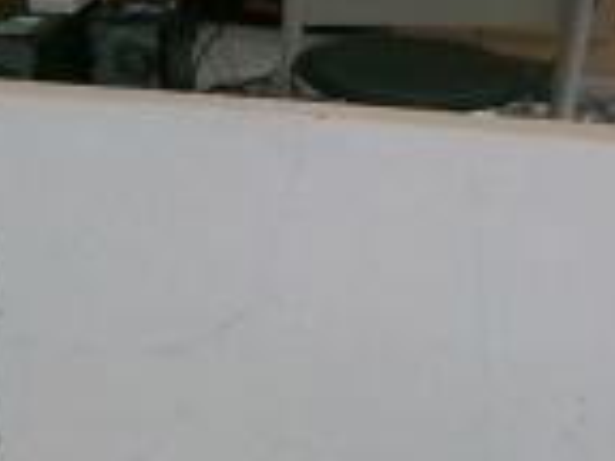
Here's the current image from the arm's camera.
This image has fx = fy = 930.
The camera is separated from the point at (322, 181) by 37.9 centimetres.
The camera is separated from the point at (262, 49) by 287.2 centimetres.
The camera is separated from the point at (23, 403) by 24.6 centimetres.
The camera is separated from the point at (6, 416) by 24.1 centimetres.
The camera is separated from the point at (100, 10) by 182.1 centimetres.
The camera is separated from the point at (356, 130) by 43.1 centimetres.
